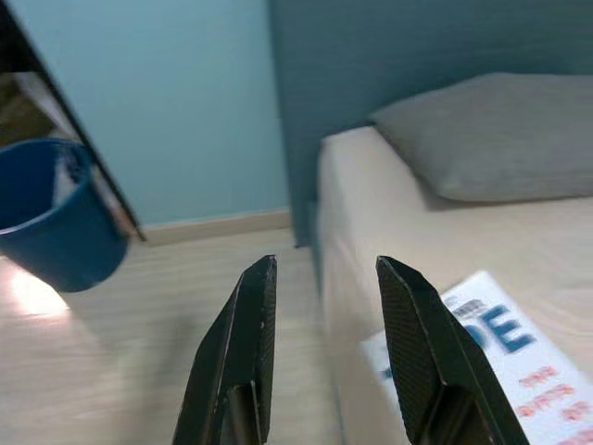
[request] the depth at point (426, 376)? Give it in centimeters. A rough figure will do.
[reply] About 7 cm.
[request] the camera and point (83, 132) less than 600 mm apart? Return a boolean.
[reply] false
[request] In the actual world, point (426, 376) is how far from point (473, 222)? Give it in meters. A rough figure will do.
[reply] That's roughly 0.46 m.
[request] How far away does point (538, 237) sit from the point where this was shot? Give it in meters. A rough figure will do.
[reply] Close to 0.46 m.
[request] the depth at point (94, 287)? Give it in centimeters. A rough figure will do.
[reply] That's 94 cm.
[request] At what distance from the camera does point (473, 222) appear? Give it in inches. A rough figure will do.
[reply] Roughly 19 in from the viewpoint.
